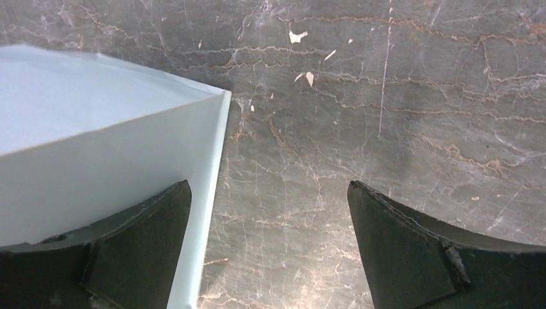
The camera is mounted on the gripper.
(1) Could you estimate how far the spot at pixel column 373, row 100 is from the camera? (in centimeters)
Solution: 16.4
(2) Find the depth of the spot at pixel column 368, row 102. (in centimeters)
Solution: 16.5
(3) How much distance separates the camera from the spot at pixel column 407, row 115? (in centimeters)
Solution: 16.1
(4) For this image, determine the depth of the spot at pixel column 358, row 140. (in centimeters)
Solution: 17.3
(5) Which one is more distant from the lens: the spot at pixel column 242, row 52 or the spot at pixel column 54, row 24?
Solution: spot at pixel column 54, row 24
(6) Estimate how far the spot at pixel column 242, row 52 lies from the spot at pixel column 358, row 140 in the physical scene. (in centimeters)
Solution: 9.1
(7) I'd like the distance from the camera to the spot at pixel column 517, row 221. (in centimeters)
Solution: 16.3
